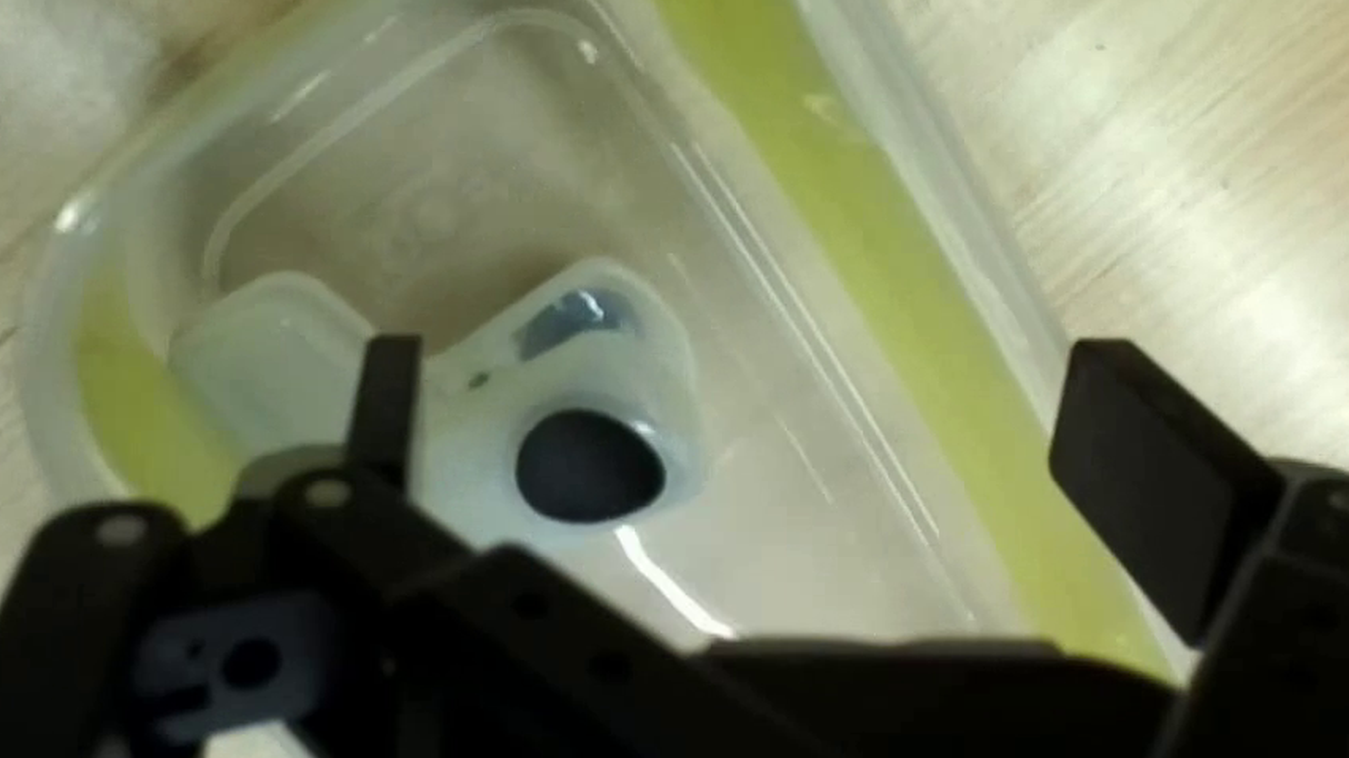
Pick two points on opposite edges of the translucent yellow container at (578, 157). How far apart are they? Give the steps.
True size: about 18.0 cm
Edges: (62, 212), (1023, 266)
Size in pixels = sqrt((1023 - 62)^2 + (266 - 212)^2) = 963 px
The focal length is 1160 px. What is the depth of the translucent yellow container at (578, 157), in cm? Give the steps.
Distance from the camera = focal length * true size / size in pixels = 1160 * 18.0 / 963 = 21.7 cm
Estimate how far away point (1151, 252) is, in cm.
24.0
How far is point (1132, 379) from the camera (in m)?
0.145
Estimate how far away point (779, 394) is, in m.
0.230
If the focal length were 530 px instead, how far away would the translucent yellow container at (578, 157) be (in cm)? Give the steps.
Distance from the camera = focal length * true size / size in pixels = 530 * 18.0 / 963 = 9.9 cm
